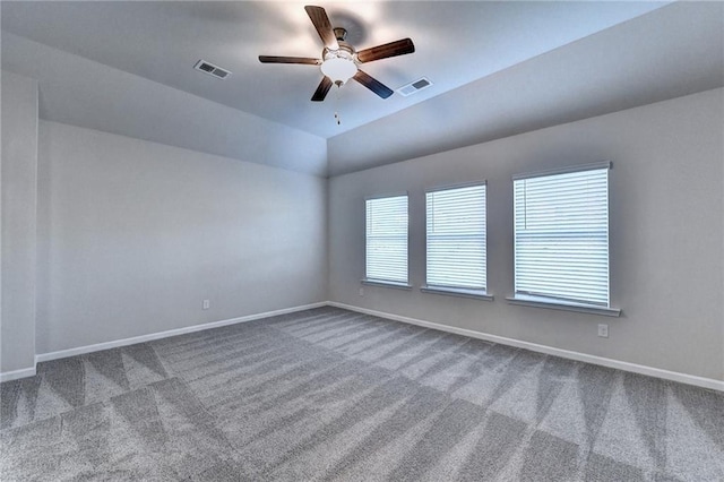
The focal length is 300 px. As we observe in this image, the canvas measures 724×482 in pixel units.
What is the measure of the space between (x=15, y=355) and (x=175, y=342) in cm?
142

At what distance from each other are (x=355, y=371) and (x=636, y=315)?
2.86m

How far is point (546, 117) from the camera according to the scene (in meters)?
3.39

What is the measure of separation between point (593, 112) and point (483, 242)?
183 centimetres

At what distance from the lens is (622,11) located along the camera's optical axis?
2281 mm

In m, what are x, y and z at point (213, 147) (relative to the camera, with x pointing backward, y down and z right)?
(-4.57, -1.40, -2.23)

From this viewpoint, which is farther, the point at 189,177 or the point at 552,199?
the point at 189,177

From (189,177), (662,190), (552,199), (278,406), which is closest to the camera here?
(278,406)

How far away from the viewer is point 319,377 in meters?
2.97

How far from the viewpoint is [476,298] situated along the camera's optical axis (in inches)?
162

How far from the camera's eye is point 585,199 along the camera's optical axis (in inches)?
130

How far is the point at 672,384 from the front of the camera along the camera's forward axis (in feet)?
9.07

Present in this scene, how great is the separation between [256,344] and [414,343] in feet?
6.71

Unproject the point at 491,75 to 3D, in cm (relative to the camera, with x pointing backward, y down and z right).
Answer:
(-321, -175, 136)

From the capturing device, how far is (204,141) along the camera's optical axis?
4.40m

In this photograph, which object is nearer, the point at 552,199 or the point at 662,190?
the point at 662,190

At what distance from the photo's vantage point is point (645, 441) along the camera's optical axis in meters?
1.99

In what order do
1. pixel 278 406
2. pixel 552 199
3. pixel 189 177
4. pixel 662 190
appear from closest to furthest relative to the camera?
pixel 278 406 < pixel 662 190 < pixel 552 199 < pixel 189 177

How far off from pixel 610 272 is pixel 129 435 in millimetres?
4412

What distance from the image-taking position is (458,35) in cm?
262

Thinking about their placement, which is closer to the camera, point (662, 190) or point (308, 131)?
point (662, 190)

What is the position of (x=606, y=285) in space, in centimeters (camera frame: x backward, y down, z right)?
(-319, 47, 256)

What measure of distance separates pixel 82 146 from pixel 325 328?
3860 millimetres
